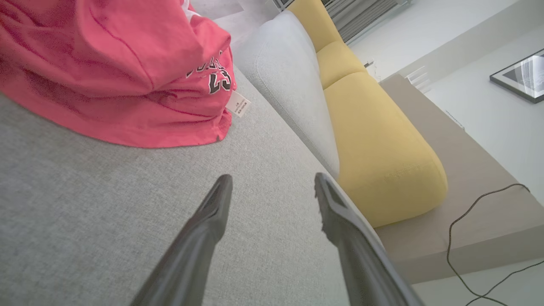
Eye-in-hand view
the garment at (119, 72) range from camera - 5.2 inches
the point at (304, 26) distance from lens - 98.7 inches
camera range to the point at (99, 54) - 4.6 inches
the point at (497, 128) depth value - 46.0 inches
